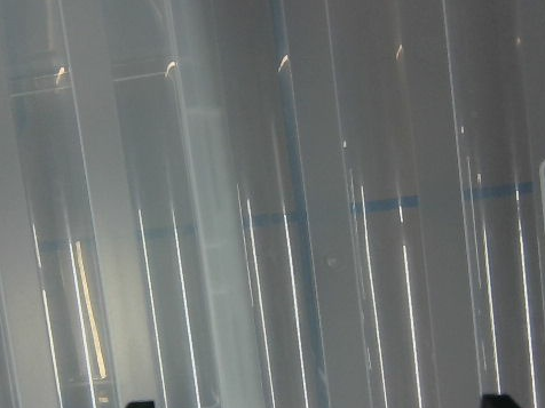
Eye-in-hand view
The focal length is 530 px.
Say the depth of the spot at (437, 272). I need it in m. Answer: 0.474 m
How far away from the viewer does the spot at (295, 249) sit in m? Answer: 0.479 m
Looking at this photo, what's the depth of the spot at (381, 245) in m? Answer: 0.475 m
